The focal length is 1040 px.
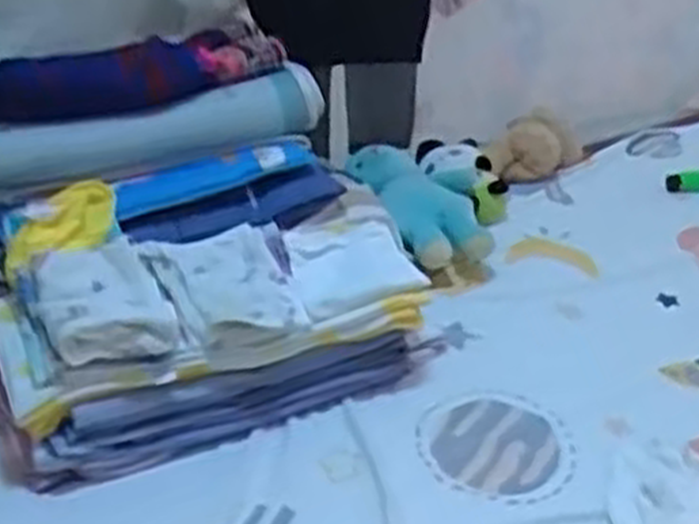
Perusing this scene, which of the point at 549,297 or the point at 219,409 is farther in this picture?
the point at 549,297

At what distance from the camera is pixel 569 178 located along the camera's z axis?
205.8 centimetres

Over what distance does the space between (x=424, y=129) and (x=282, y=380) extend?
1.224 m

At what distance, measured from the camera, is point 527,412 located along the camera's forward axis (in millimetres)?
1482

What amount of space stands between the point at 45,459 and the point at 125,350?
16.6cm

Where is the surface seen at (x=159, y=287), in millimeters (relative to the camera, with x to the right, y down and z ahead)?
(-244, 33, 1459)

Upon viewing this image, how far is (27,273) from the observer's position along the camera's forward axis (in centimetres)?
140.6

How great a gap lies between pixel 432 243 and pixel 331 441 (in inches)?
16.96

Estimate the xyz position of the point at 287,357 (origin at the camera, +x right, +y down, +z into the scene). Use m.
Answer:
(-0.077, 0.126, 1.423)

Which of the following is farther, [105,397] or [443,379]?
[443,379]

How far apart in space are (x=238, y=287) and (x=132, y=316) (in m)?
0.169

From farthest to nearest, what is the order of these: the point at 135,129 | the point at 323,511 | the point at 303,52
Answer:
the point at 303,52 → the point at 135,129 → the point at 323,511

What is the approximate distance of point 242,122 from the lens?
1.693 meters

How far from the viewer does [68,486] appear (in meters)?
1.350

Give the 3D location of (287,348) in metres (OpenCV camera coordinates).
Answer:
(-0.076, 0.113, 1.418)

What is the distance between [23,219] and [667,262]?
1.051 meters

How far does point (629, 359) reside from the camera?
1.579 m

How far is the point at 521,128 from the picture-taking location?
2.090 m

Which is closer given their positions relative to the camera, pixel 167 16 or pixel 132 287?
pixel 132 287

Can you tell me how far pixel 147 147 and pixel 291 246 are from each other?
11.35 inches

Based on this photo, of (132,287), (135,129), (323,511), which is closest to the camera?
(323,511)

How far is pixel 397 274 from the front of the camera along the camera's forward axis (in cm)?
157.6

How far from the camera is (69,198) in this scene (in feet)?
4.834
